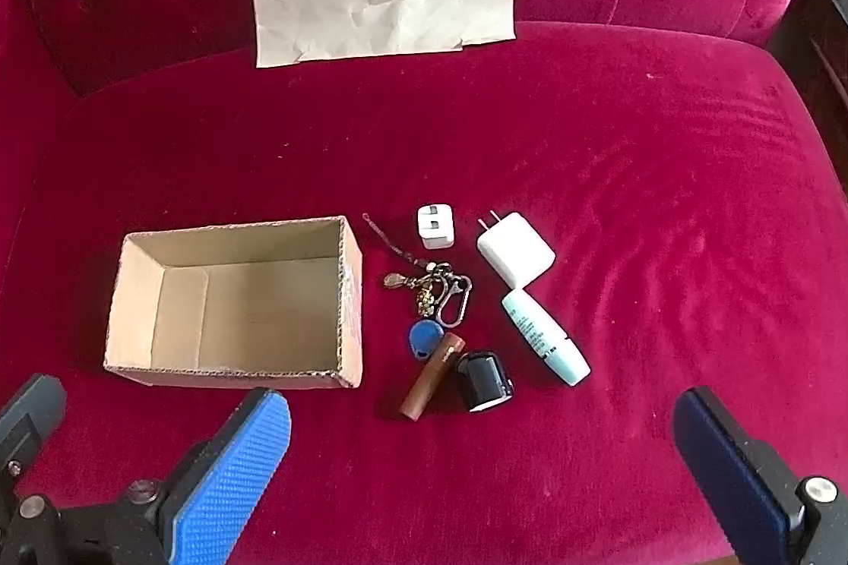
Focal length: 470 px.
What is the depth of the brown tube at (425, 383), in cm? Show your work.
Actual size ≈ 7.3 cm
Endpoints: (404, 416), (458, 336)
Size in the image = sqrt((458 - 404)^2 + (416 - 336)^2) = 97 px
Depth = focal length * actual size / size in the image = 470 * 7.3 / 97 = 35.4 cm
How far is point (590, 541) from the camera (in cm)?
30.7
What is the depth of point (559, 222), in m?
0.406
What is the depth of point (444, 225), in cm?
37.0
